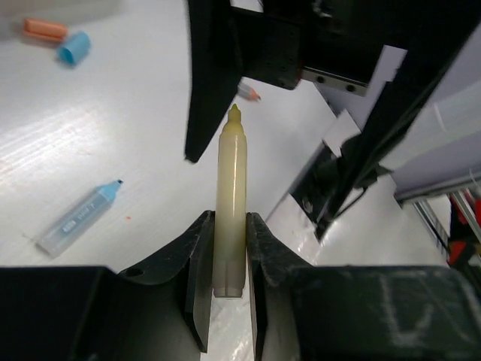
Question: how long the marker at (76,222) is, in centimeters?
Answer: 10.1 cm

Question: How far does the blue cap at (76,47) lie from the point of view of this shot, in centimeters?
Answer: 34.0 cm

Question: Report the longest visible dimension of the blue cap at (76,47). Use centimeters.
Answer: 4.2 cm

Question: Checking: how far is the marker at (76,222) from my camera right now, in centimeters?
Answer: 29.2 cm

